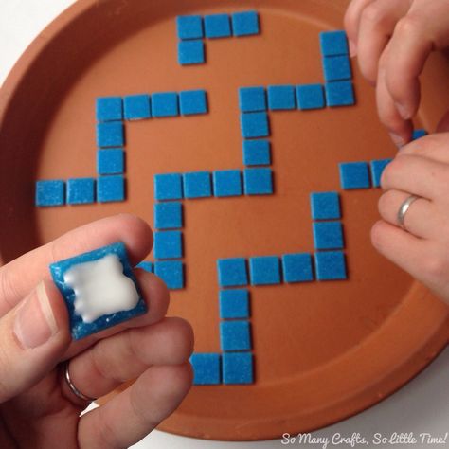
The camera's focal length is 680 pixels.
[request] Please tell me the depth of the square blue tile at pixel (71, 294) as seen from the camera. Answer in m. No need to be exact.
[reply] 0.17 metres
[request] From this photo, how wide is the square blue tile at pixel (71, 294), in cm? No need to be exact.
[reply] 2 centimetres
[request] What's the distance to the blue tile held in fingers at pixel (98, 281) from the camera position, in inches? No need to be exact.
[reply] 7 inches
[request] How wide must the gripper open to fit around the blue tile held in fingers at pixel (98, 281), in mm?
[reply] 20 millimetres
